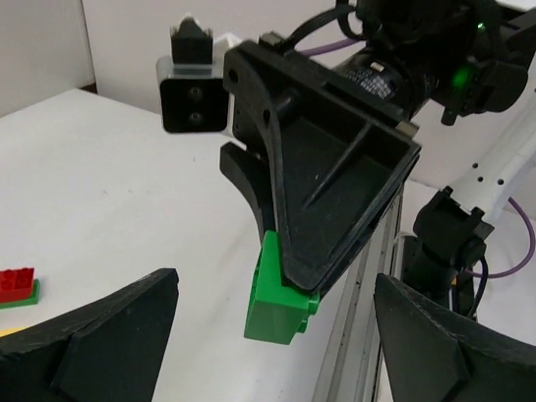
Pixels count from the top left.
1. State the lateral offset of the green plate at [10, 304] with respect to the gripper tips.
It's 0.305 m left.
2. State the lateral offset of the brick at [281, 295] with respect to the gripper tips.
It's 0.004 m right.
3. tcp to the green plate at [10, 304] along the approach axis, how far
0.129 m or so.
